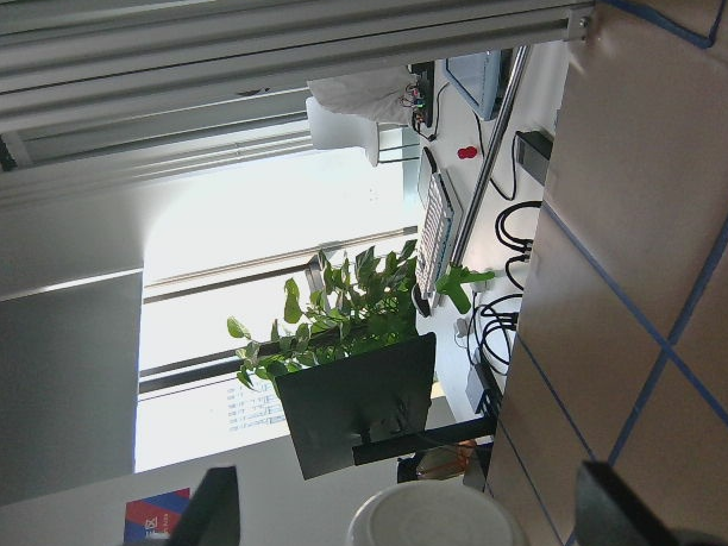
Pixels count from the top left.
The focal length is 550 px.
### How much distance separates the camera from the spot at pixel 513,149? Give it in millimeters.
about 869 millimeters

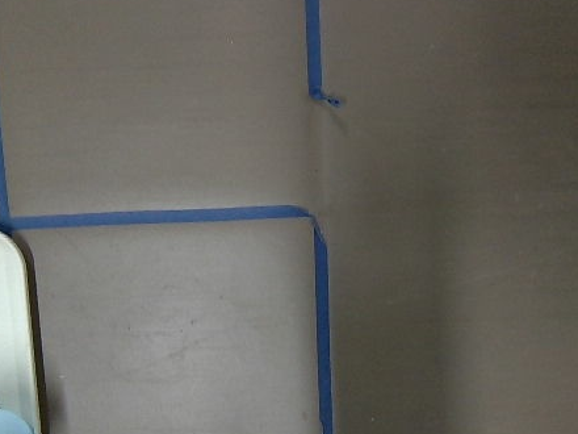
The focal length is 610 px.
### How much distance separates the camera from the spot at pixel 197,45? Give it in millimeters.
about 454 millimeters

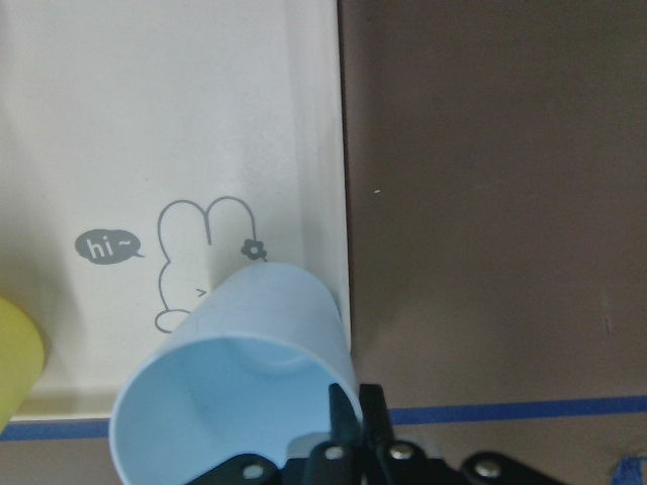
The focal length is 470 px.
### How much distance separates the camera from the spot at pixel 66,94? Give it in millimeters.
about 185 millimeters

